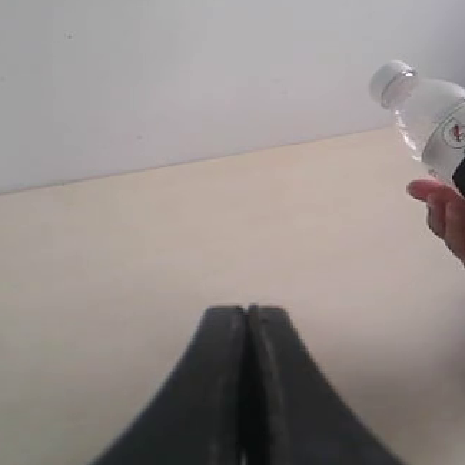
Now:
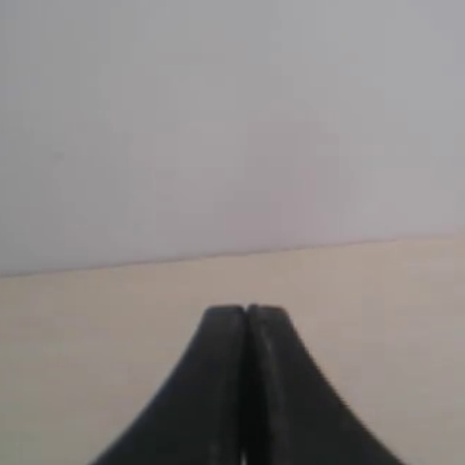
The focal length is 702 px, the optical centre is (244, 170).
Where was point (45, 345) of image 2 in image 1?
out of view
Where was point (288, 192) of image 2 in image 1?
[100, 128]
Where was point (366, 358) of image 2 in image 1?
[186, 291]
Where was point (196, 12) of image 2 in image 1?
out of view
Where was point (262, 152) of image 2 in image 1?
[67, 87]
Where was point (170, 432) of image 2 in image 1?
on the gripper
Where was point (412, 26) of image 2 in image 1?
out of view
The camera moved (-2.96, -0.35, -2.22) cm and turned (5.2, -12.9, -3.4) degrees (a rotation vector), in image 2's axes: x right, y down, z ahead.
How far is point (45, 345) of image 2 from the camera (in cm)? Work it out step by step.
Match in image 1: out of view, so can't triangulate
Estimated depth ≈ 59.2 cm
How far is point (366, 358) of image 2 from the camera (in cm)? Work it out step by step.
Match in image 1: (186, 291)
Lens distortion: small
Corrected for the turn = (186, 291) rotated by (-5.2, 12.9, 3.4) degrees = (336, 360)
Disparity in x = 336 − 366 = -30 px
Pixels from centre = 336 − 244 = 92 px
Depth = (focal length × move right − pixels from centre × move ahead) ÷ disparity = (702 × (-2.96) − 92 × (-2.22)) ÷ (-30) = (-2077.92 − (-204.24)) ÷ (-30) = -1873.68 ÷ (-30) = 62.5 cm
